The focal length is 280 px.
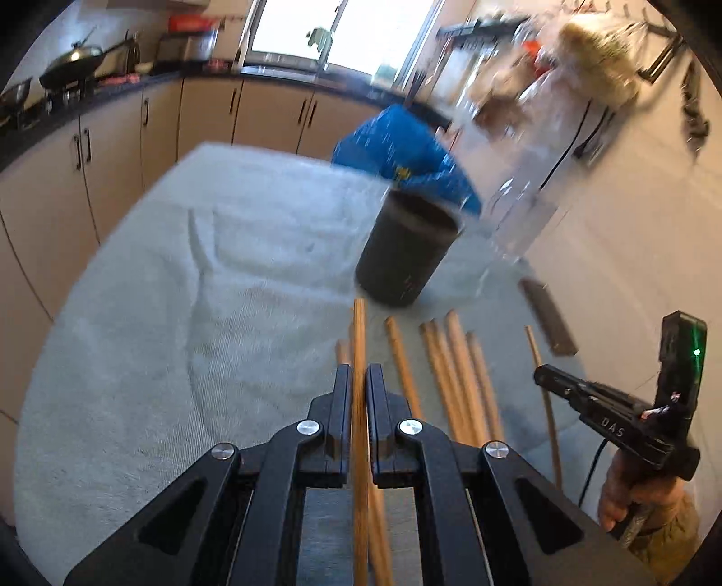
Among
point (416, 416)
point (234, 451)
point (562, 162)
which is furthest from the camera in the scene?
point (562, 162)

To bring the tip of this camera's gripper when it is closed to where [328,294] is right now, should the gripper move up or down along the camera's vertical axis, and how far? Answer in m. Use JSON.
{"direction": "up", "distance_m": 0.041}

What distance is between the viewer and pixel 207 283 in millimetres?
225

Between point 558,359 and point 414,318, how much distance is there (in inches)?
10.63

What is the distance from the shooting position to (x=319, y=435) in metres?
0.073

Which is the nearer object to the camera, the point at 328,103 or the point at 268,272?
the point at 268,272

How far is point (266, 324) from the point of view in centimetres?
22.2

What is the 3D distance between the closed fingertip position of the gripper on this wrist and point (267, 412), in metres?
0.090

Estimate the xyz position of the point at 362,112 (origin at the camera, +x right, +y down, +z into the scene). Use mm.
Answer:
(14, -939, 1150)

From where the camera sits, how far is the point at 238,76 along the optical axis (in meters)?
0.920

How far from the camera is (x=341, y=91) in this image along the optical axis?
1.061 metres

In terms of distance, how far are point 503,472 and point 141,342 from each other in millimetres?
235

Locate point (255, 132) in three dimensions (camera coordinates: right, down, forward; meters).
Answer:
(-0.538, -0.870, 1.172)

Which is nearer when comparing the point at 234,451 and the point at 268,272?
the point at 234,451

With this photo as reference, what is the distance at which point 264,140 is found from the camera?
3.987 feet

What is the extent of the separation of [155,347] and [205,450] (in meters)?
0.088

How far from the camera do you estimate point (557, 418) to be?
265 millimetres

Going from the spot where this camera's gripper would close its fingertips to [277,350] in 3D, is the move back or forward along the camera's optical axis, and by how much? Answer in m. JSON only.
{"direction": "forward", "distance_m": 0.080}

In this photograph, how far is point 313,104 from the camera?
1.099 meters

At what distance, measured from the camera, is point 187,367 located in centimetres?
17.1

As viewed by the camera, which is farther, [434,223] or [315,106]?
[315,106]

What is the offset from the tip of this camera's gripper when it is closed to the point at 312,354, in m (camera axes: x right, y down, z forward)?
(-0.038, 0.008, 0.089)

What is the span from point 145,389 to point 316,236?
0.246m

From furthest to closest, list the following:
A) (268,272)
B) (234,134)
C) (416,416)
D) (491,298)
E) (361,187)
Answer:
(234,134)
(361,187)
(491,298)
(268,272)
(416,416)

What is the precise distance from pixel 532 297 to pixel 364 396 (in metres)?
0.438

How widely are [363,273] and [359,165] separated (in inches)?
20.59

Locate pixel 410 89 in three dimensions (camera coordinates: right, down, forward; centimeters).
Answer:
(33.1, -136.7, 139.4)
